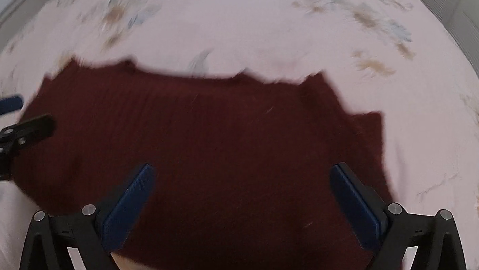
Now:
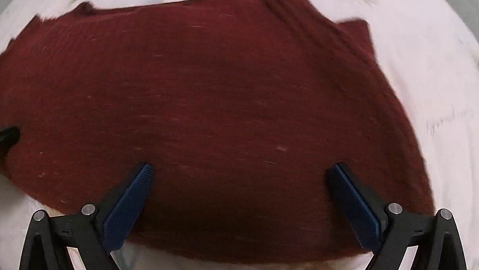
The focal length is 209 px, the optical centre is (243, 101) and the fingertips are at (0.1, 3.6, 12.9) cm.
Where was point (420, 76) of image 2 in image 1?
[419, 153]
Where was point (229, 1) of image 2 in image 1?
[269, 87]
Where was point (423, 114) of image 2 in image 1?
[414, 188]
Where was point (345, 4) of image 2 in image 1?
[365, 84]
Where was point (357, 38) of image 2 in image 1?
[370, 138]
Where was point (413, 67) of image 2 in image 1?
[414, 145]
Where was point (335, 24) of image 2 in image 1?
[354, 121]
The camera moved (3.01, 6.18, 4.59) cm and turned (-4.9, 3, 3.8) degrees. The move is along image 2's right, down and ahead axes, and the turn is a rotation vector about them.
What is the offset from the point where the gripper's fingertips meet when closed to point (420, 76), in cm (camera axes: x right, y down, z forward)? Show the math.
In image 1: (419, 153)
Lens distortion: too large to triangulate
Estimated depth ~ 17.2 cm
Right of the camera ~ 20.0 cm
Down from the camera ~ -2.9 cm
Offset = (right, down, depth) - fingertips = (20.0, -2.9, 17.2) - (0.1, 3.6, 12.9) = (19.9, -6.5, 4.3) cm
If I closed now, would that point be between the fingertips? no
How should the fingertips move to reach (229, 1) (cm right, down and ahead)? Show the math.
In image 1: (269, 87)
Lens distortion: too large to triangulate
Estimated depth ~ 18.3 cm
Right of the camera ~ -1.4 cm
Down from the camera ~ -9.6 cm
Offset = (right, down, depth) - fingertips = (-1.4, -9.6, 18.3) - (0.1, 3.6, 12.9) = (-1.5, -13.2, 5.4) cm
If I closed now, would that point be between the fingertips? no
